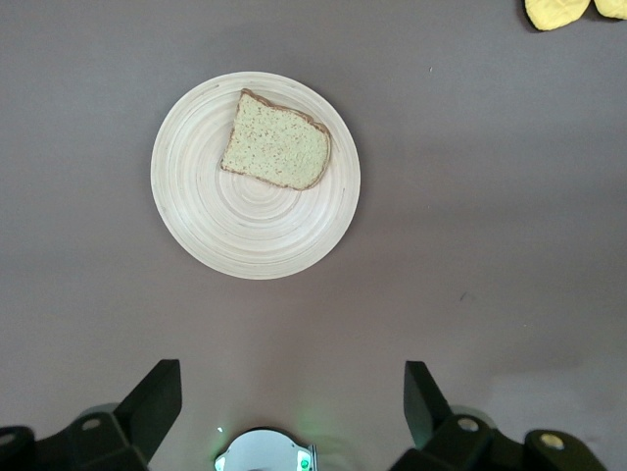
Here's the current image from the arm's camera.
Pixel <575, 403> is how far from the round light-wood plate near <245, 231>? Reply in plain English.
The round light-wood plate near <245, 231> and pixel <575, 403> sit about 73.6 cm from each other.

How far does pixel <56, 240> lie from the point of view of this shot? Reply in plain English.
The depth of pixel <56, 240> is 60.4 cm.

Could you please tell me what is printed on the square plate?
The plate is round, with only fine rings.

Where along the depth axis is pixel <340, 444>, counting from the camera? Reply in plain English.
From the look of it, pixel <340, 444> is 75.7 cm from the camera.

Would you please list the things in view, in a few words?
Bread slice, round plate, yellow objects, black gripper parts, white device with green lights, grey surface

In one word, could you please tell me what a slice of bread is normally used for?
Eating

